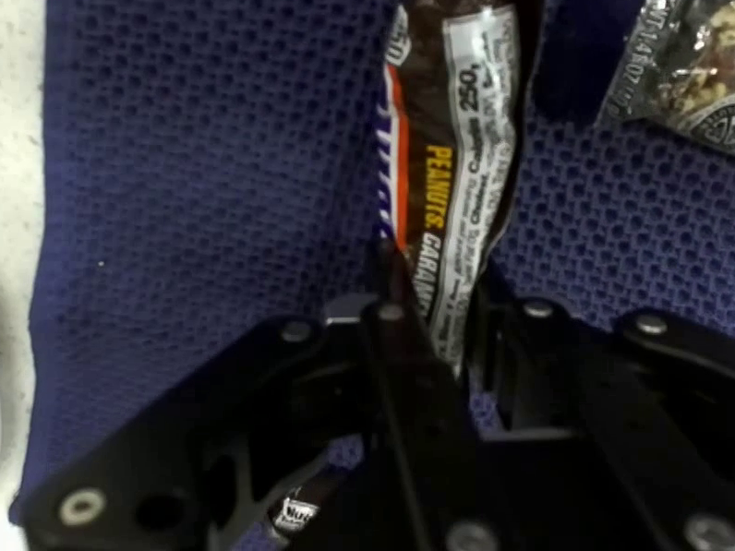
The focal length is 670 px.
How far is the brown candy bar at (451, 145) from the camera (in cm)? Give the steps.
Physical size: about 2.9 cm
Edges: (376, 133), (519, 157)
Size in pixels = sqrt((519 - 376)^2 + (157 - 133)^2) = 145 px
Distance from the camera = focal length * physical size / size in pixels = 670 * 2.9 / 145 = 13.4 cm
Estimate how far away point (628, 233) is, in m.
0.184
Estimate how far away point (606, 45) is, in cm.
15.3
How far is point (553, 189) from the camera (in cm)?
17.9
